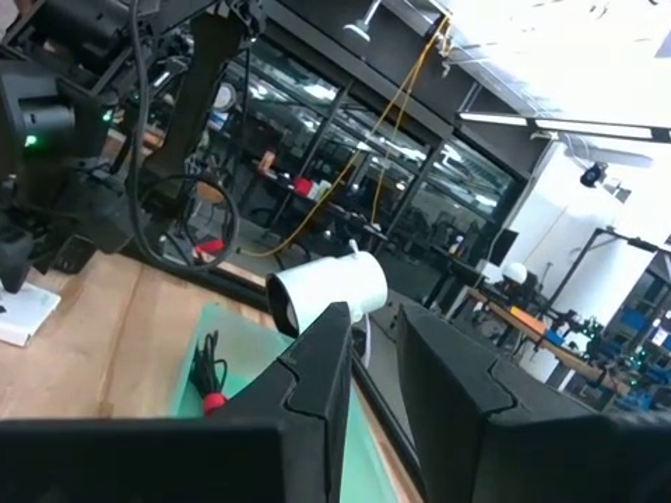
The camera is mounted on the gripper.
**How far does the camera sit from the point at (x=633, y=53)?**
Its depth is about 305.5 centimetres.

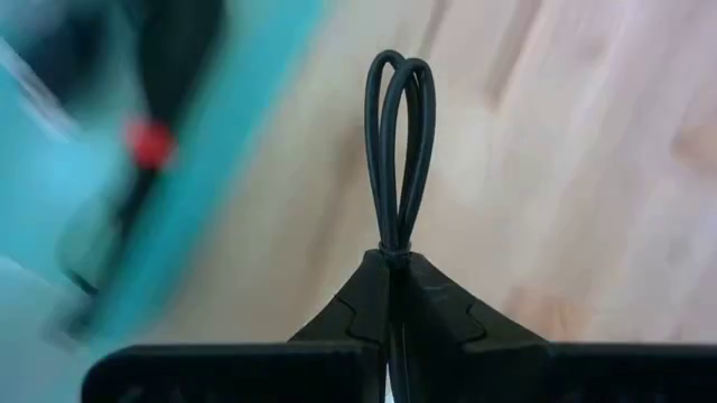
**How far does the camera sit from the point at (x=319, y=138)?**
Its depth is about 21.6 centimetres.

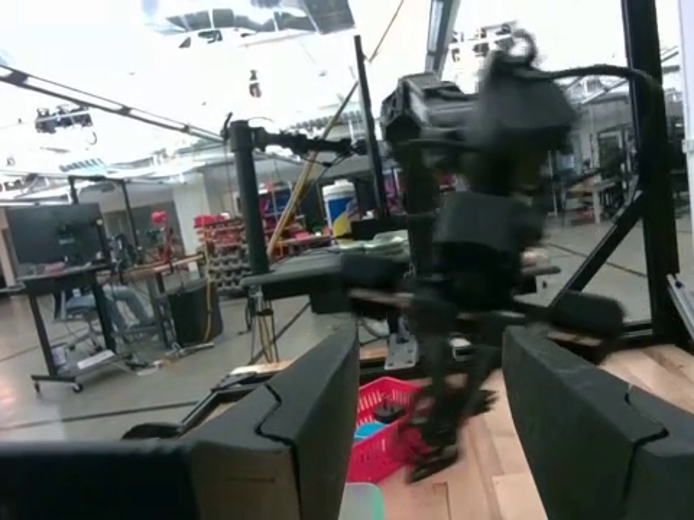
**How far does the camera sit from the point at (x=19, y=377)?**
Its depth is about 359.7 centimetres.

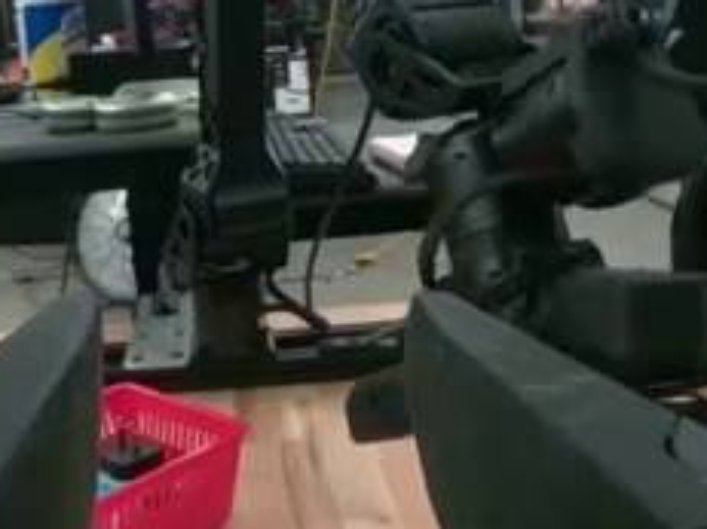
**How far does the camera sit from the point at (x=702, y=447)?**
Its depth is about 7.8 centimetres.

